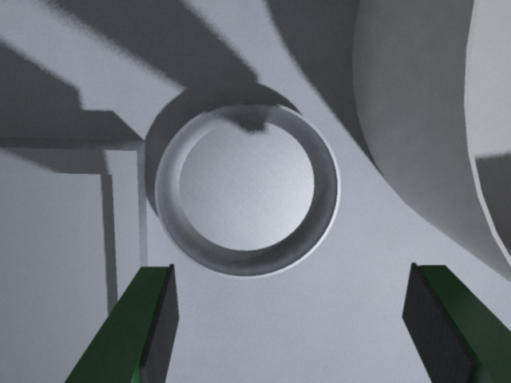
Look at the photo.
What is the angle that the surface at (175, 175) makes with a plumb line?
59 degrees

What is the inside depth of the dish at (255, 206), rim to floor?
0.9cm

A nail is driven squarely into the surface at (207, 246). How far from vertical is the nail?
33 degrees

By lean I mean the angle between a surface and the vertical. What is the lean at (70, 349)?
90 degrees

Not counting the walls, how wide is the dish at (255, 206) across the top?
6.9cm

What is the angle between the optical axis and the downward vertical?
17 degrees

